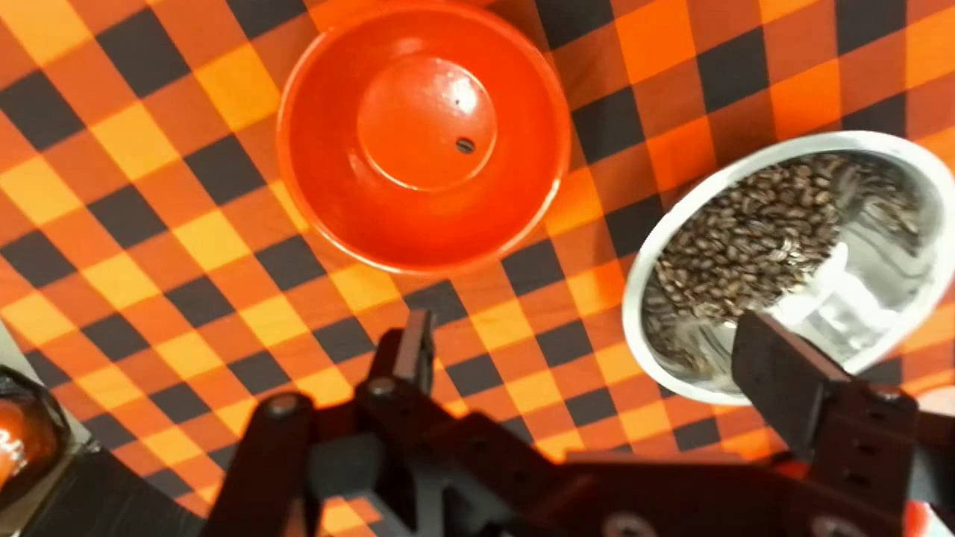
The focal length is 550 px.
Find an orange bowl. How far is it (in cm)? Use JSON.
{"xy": [426, 116], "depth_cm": 33.1}
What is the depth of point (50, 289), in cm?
40.6
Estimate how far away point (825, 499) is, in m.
0.077
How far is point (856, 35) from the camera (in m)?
0.328
